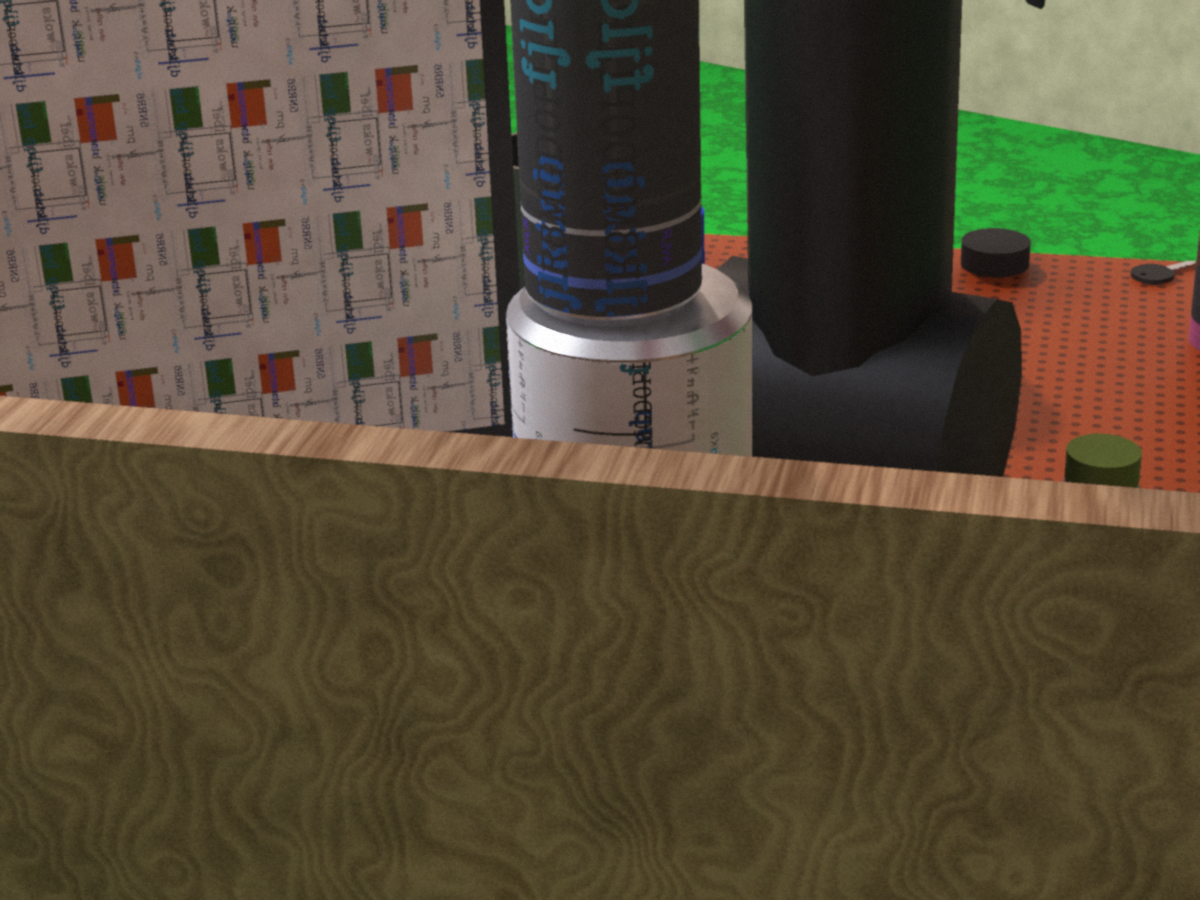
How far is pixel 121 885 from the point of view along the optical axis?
63.9 centimetres

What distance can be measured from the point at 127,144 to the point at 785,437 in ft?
0.906

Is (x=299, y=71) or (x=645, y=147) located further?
(x=299, y=71)

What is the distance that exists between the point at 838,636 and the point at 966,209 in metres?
3.077

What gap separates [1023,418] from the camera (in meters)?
1.125

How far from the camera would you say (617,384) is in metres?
0.616

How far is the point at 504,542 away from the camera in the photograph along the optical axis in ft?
1.808

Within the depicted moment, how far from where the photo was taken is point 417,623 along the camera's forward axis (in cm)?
56.9

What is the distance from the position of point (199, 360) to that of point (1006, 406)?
1.089ft

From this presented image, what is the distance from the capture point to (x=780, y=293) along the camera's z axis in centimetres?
82.9

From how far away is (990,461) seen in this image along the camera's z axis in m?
0.882

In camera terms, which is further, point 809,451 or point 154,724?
point 809,451

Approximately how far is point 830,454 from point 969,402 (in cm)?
5.8

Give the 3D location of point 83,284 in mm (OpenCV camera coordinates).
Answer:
(-185, -59, 766)

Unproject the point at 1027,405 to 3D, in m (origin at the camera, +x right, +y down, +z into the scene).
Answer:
(0.228, -0.024, 1.138)

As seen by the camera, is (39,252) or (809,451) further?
(809,451)

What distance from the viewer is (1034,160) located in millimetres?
3733

